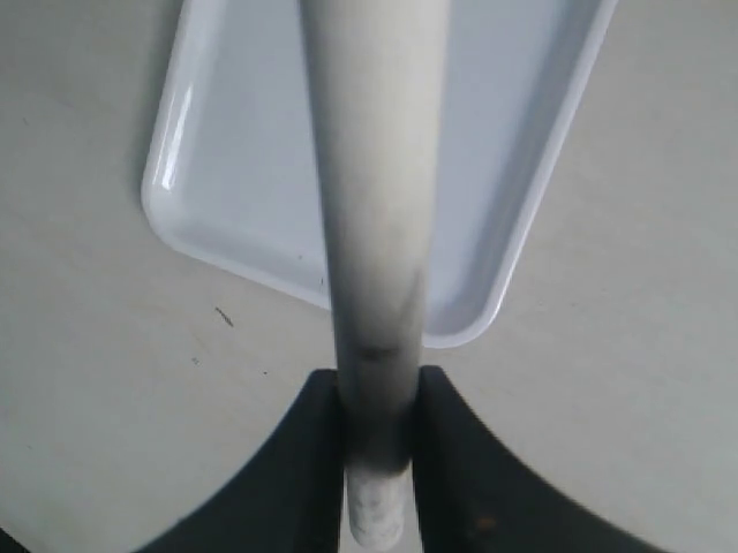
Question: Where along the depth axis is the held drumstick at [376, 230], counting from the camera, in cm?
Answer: approximately 7.4 centimetres

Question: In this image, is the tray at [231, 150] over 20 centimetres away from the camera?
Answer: yes

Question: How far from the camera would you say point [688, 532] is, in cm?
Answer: approximately 26.3 centimetres

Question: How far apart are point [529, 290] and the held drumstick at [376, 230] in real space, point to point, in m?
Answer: approximately 0.209 metres

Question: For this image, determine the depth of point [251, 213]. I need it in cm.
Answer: approximately 30.2 centimetres

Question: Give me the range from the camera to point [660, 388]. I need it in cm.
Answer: approximately 25.9 centimetres

